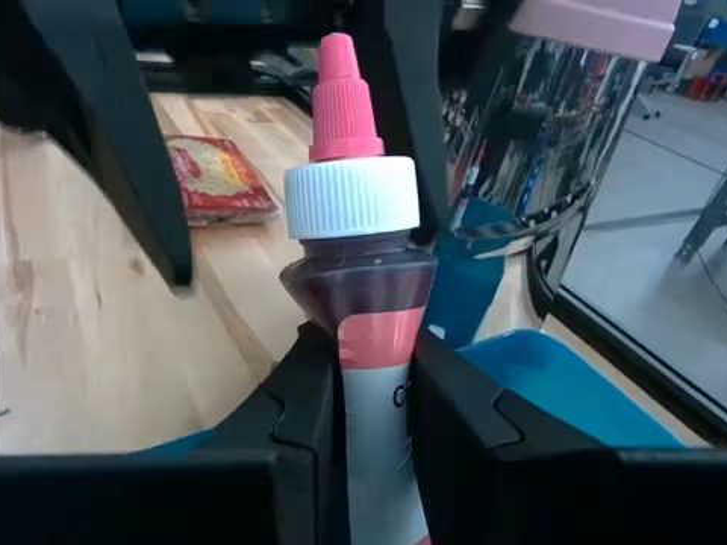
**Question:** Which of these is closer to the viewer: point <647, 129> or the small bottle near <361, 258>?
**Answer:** the small bottle near <361, 258>

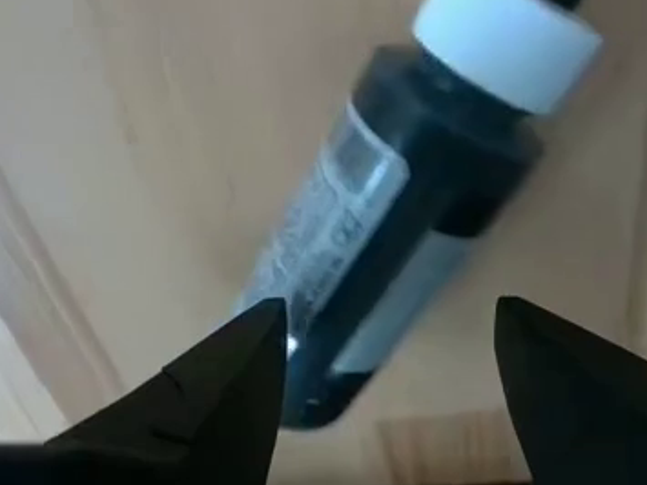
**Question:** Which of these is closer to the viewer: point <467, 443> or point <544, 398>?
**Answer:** point <544, 398>

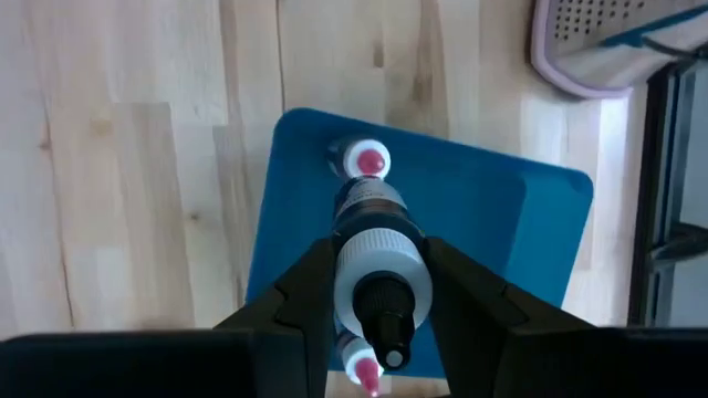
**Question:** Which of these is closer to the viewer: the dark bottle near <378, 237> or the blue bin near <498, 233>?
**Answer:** the dark bottle

